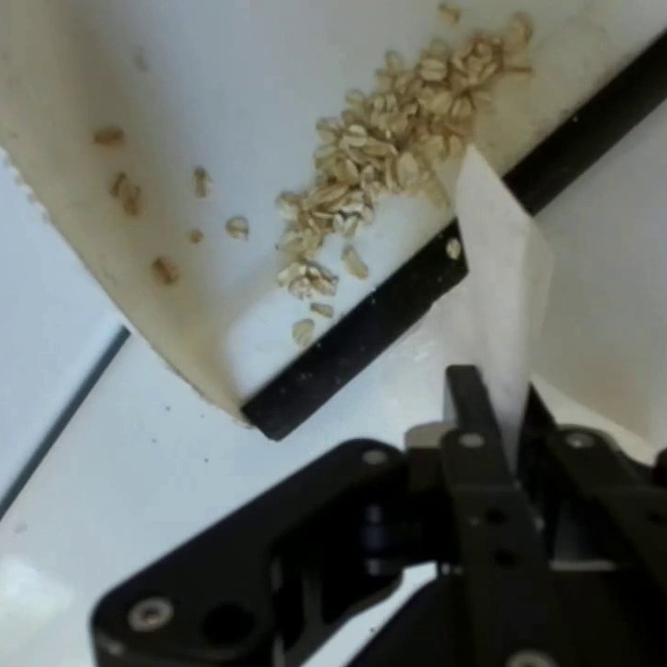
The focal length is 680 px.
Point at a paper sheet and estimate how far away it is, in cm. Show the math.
Pixel: (508, 254)
Edges: (473, 309), (546, 300)
Size in pixels = √((546 - 473)² + (309 - 300)²) = 74 px
Real size ≈ 1.7 cm
Depth = focal length · real size / size in pixels = 680 · 1.7 / 74 = 15.6 cm
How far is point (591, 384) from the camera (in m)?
0.224
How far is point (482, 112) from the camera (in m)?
0.210
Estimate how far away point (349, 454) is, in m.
0.120
